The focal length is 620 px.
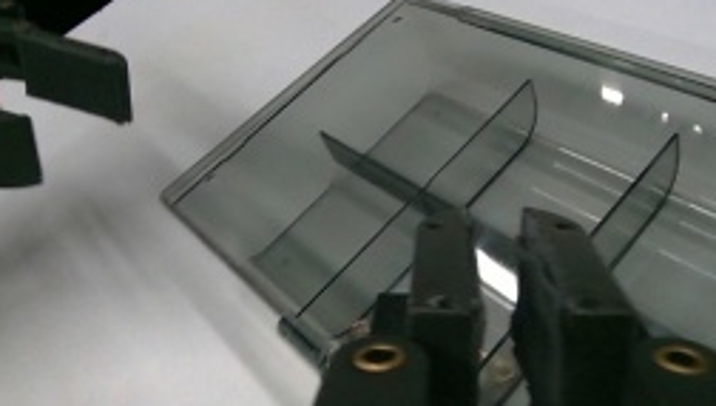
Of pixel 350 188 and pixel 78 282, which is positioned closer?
pixel 350 188

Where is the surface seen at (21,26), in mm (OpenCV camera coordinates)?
(-118, -62, 234)

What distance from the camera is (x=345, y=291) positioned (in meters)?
0.227

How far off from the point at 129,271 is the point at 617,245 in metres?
0.210

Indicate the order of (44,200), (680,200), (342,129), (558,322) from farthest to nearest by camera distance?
(44,200), (342,129), (680,200), (558,322)

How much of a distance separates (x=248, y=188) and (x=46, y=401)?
0.121 metres

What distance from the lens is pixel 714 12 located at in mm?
241

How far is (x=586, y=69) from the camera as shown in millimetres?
192

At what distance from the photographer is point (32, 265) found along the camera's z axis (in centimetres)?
32.0

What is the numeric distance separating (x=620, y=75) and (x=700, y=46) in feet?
0.264

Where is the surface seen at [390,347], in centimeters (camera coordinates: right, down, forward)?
(0.4, 1.6, 6.9)

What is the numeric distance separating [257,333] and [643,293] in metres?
0.139

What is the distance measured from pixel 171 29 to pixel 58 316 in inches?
8.30

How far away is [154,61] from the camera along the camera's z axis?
40.4 cm

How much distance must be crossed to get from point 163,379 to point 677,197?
0.647ft

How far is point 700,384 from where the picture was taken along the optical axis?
0.058 meters

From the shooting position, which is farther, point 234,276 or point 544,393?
point 234,276

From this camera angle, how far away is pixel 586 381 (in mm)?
69

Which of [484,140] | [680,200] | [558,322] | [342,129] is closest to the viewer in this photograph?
[558,322]

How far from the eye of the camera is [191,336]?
249mm

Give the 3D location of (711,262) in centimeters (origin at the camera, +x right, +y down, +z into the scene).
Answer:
(10.8, 1.8, 17.7)

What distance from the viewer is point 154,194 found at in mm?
316
